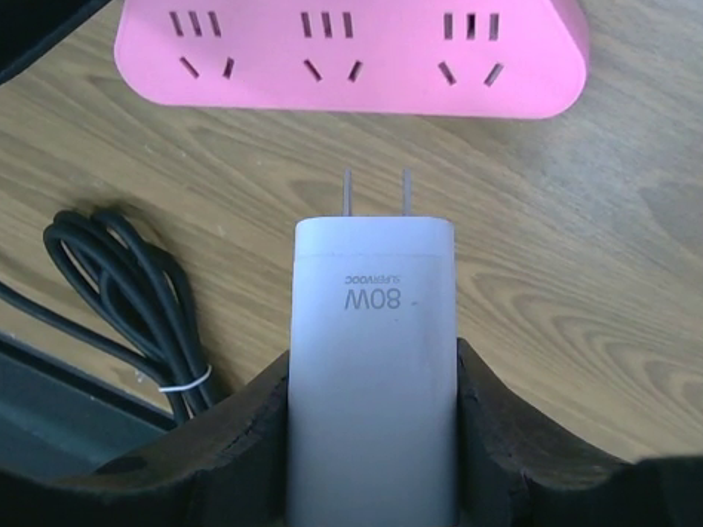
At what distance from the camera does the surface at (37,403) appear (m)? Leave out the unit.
0.383
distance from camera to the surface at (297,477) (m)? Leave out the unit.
0.102
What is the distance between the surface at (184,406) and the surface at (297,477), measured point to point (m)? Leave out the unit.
0.224
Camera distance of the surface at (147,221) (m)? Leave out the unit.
0.277
